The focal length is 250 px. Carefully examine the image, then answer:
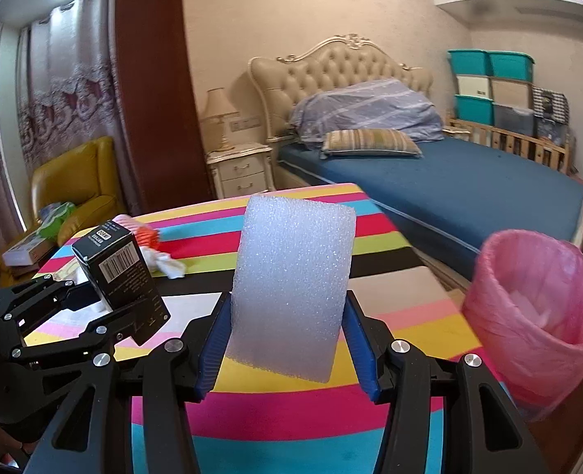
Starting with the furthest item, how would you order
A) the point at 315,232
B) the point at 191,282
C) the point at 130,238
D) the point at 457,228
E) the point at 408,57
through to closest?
the point at 408,57, the point at 457,228, the point at 191,282, the point at 130,238, the point at 315,232

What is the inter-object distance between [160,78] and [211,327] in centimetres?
89.4

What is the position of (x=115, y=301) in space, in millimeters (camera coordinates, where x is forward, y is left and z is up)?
(136, 119, -44)

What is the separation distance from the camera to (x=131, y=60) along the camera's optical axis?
1.867 feet

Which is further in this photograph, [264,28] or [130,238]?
[264,28]

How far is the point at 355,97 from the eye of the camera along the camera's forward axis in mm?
1555

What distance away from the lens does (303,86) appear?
179.8cm

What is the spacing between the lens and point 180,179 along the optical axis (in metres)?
0.820

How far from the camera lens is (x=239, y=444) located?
12.9cm

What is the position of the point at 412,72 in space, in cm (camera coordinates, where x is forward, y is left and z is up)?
(207.2, -131.8, 177.7)

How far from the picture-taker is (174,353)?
0.221ft

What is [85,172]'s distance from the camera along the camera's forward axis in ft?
4.034

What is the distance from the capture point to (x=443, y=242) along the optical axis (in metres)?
0.663

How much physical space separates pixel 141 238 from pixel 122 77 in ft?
2.256

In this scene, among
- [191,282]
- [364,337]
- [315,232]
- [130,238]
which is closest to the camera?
[364,337]

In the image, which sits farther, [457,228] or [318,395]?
[457,228]

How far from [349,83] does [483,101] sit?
181.1cm

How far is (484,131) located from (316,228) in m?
3.369

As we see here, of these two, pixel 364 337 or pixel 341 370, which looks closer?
pixel 364 337

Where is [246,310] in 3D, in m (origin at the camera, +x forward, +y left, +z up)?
(0.112, 0.021, -0.034)

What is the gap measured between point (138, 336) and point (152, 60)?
88.0cm

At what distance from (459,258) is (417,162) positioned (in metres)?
0.681

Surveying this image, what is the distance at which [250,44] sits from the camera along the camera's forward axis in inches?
63.31
